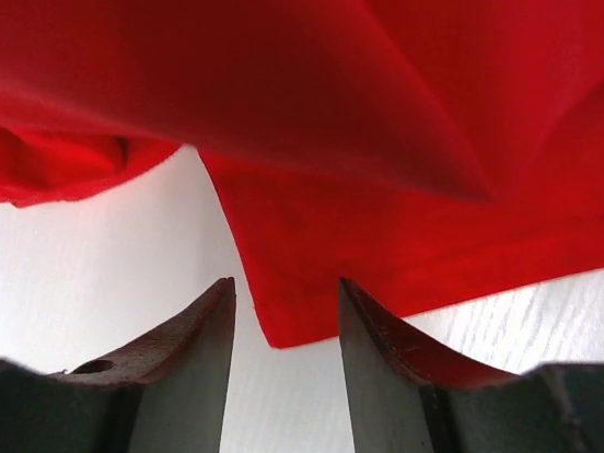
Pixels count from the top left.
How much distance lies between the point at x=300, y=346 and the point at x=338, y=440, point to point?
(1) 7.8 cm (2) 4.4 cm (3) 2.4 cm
(2)
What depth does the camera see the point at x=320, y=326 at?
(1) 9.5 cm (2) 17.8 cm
(2)
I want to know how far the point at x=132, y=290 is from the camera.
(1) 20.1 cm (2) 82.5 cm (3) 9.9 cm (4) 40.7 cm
(1)
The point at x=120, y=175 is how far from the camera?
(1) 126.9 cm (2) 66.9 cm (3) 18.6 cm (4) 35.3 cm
(3)
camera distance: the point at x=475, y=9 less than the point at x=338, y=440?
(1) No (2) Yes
(2)
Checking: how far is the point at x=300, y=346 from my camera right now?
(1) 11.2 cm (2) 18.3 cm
(2)
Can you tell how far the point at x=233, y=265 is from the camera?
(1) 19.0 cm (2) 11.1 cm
(1)
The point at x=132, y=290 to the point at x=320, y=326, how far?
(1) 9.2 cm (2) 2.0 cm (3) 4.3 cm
(1)
